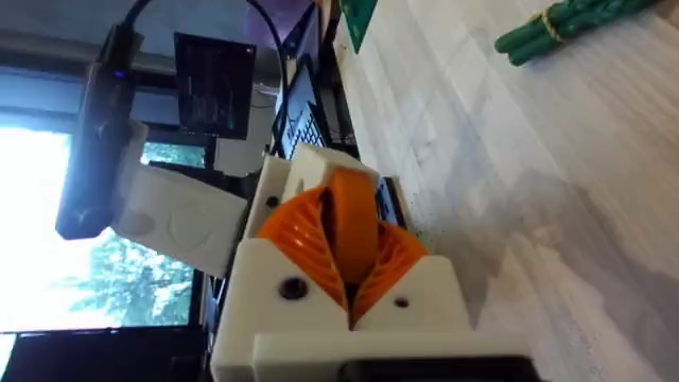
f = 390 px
[request] Who's closer to the camera, the spot at (x=59, y=119) or the spot at (x=104, y=86)?
[reply] the spot at (x=104, y=86)
[request] Kindly provide the distance between the spot at (x=655, y=107) and the spot at (x=74, y=350).
[reply] 185 cm
[request] For the log: distance between the spot at (x=543, y=348) and the spot at (x=59, y=119)?
[reply] 380 cm
[request] The spot at (x=655, y=107) — depth?
[reply] 20 cm
[request] Estimate the real-world distance between the spot at (x=106, y=313) and the spot at (x=126, y=351).
[reply] 141 cm
[request] What distance is the spot at (x=74, y=350) from the camera at?
[reply] 146 cm
[request] Please tell me the depth of the spot at (x=543, y=348) as seen from the camera.
[reply] 25 cm
[request] Which is closer to where the photo was taken from, the spot at (x=106, y=313) or the spot at (x=126, y=351)?
[reply] the spot at (x=126, y=351)
